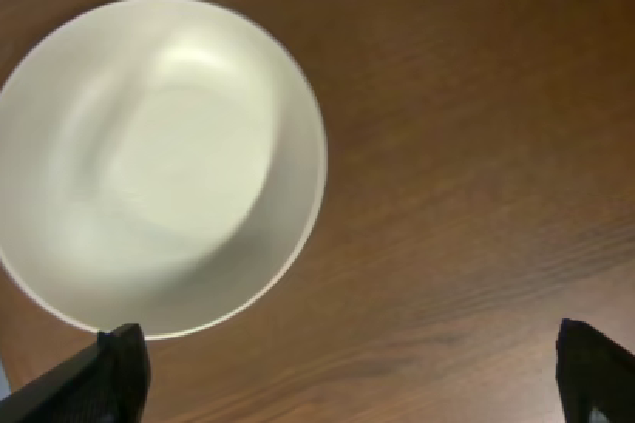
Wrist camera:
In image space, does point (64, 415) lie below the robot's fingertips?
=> yes
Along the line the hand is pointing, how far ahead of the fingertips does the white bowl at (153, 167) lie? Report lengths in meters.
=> 0.237 meters
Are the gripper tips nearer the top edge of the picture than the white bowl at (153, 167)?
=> no
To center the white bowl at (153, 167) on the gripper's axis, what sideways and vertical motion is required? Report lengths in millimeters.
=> left: 128 millimeters; down: 70 millimeters
